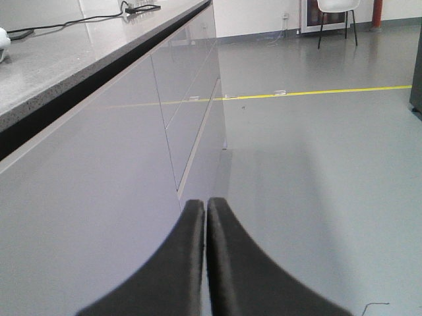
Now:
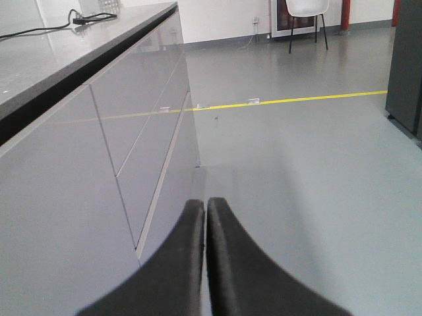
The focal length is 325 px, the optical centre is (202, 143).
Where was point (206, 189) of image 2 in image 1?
[232, 169]
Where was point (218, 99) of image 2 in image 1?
[246, 90]
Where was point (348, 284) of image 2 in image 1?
[358, 250]
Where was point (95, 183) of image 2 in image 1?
[151, 131]
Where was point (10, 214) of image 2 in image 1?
[108, 131]
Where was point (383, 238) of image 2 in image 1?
[394, 215]
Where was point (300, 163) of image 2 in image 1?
[321, 149]
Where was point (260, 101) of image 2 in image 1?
[287, 92]
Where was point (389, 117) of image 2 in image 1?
[413, 110]
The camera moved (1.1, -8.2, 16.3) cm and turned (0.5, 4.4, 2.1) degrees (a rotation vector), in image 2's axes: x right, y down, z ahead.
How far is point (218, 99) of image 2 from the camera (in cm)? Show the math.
In image 1: (246, 90)
Lens distortion: small
Without the rotation = (246, 90) rotated by (-0.5, -4.4, -2.1) degrees = (219, 92)
Disparity in y = 92 - 99 = -7 px, too small to triangulate
Depth by eye: about 292.4 cm
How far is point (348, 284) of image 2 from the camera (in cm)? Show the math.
In image 1: (358, 250)
Lens distortion: small
Without the rotation = (358, 250) rotated by (-0.5, -4.4, -2.1) degrees = (332, 244)
Disparity in y = 244 - 284 = -40 px
Pixels from centre = 244 - 143 = 101 px
Depth = (focal length * move down - pixels from centre * move ahead) / disparity = (325 * (-8.2) - 101 * 16.3) / (-40) = (-2665 - 1646.3) / (-40) = -4311.3 / (-40) = 107.8 cm
